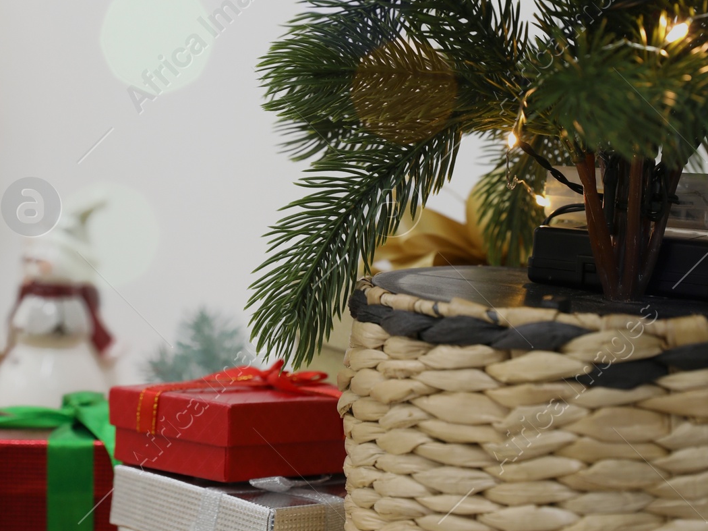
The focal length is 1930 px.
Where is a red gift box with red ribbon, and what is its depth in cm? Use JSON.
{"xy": [232, 426], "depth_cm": 89.2}
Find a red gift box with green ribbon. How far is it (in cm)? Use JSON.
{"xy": [36, 497], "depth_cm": 100.2}
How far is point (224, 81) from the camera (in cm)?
138.6
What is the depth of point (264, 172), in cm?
132.6
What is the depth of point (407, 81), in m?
0.792
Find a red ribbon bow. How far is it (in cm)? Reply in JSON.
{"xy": [235, 384], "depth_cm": 95.2}
